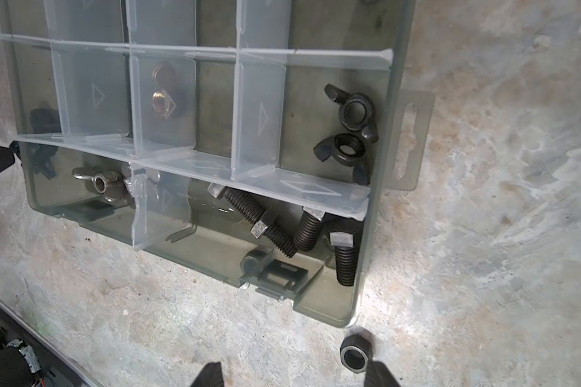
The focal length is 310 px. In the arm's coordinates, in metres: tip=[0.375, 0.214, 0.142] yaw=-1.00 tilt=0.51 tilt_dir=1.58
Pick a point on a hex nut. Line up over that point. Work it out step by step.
Hex nut: pixel (354, 352)
Where the gripper would land: (351, 276)
Offset right in the image ~ -0.006 m
Offset up in the image ~ -0.074 m
Image right, in the arm's axes = (cos(yaw), sin(yaw)) = (cos(-1.00), sin(-1.00)) = (0.540, -0.841)
Image up, in the arm's axes = (-sin(yaw), cos(yaw)) = (0.841, 0.540)
Move = offset right * image right + offset up * image up = -0.006 * (0.540, -0.841) + (-0.074) * (0.841, 0.540) = (-0.065, -0.035) m
Target = tip + move = (0.375, 0.214) + (-0.065, -0.035) = (0.310, 0.179) m
Distance to move = sqrt((-0.065)**2 + (-0.035)**2) = 0.074 m
Lined up before moving (within 0.02 m)? 0.074 >= 0.02, so no
